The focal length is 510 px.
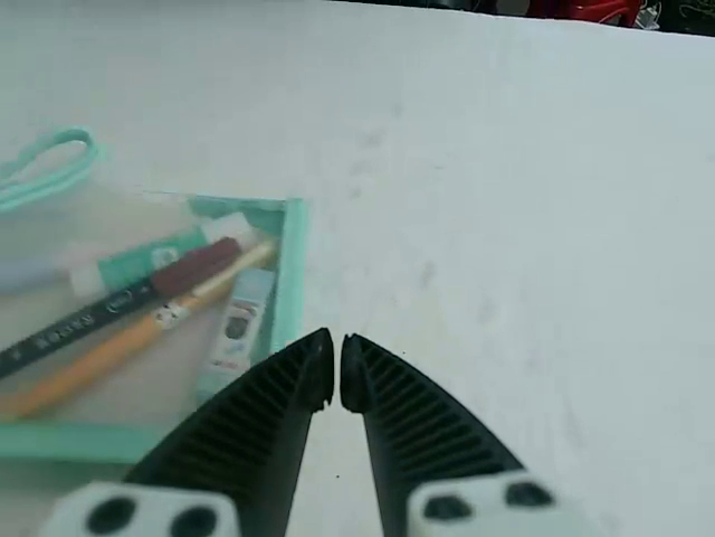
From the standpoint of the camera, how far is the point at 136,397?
0.734ft

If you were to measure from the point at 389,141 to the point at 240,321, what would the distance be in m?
0.140

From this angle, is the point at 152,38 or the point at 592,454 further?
the point at 152,38

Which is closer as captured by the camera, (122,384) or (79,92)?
(122,384)

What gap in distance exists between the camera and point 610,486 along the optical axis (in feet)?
0.683

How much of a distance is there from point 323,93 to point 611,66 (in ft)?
0.649

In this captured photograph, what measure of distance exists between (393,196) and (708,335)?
169mm

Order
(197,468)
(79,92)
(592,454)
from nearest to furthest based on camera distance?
1. (197,468)
2. (592,454)
3. (79,92)

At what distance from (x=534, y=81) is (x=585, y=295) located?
159 mm

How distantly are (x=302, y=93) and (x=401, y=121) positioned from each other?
66 millimetres

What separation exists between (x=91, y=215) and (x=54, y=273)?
3.7 centimetres

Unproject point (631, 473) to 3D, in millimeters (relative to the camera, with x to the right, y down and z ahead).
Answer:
(116, 88, 211)

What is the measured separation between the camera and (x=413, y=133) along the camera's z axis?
0.307 meters

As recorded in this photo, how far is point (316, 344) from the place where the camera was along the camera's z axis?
0.125 m

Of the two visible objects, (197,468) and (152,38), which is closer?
(197,468)

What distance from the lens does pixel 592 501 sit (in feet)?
0.673

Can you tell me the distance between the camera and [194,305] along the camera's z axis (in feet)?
0.805

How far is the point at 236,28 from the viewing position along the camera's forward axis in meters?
0.353

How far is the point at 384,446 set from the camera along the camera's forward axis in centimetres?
9.5

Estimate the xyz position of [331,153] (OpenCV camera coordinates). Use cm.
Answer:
(-1.2, -6.3, 29.7)

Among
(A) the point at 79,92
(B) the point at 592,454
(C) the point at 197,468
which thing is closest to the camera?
(C) the point at 197,468

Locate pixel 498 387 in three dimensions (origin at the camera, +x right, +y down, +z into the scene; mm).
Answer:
(66, 57, 228)

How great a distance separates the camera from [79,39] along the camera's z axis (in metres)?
0.343
